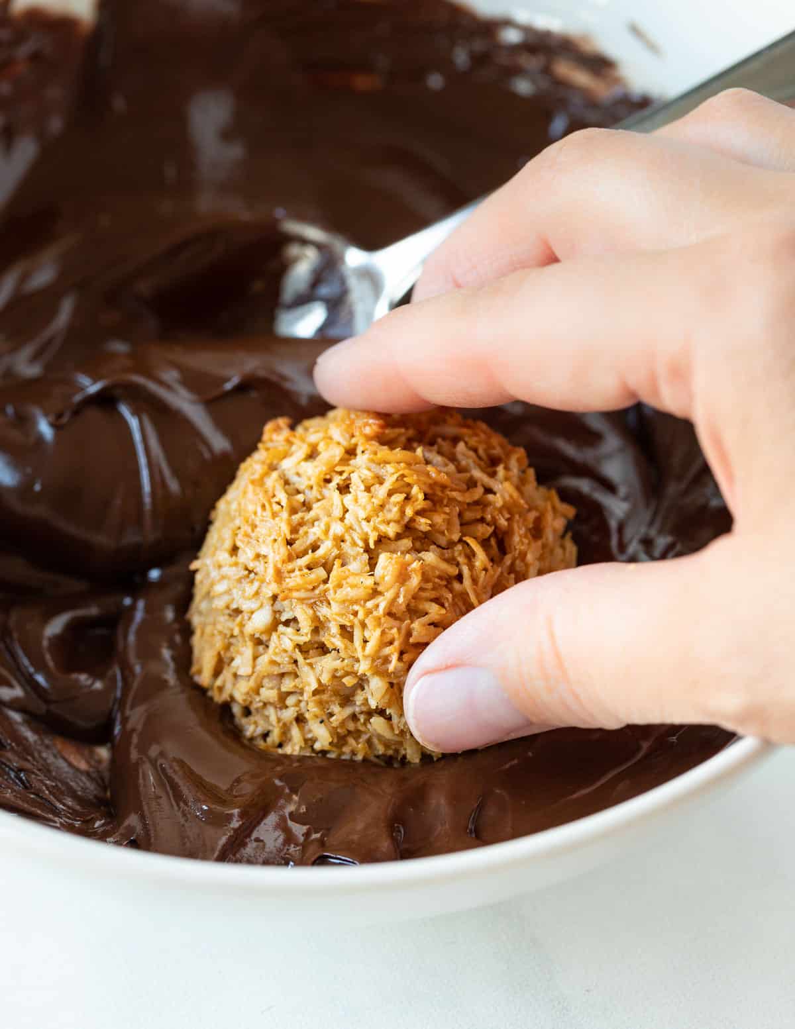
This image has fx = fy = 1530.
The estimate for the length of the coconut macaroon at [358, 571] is 4.8 cm.
